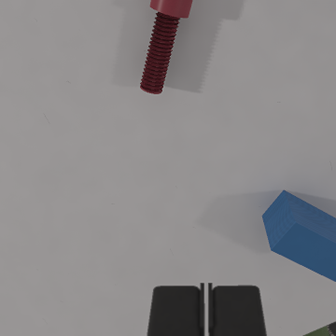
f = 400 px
Question: quick check: the bolt left or right of the tool tip
Tell me briefly.
Answer: The bolt lies to the gripper's left.

Question: quick check: the block left or right of the tool tip
Tell me briefly.
Answer: The block lies to the gripper's right.

Question: After going 0.1 m forward, am I still short of the bolt? Answer yes or no.
Answer: yes

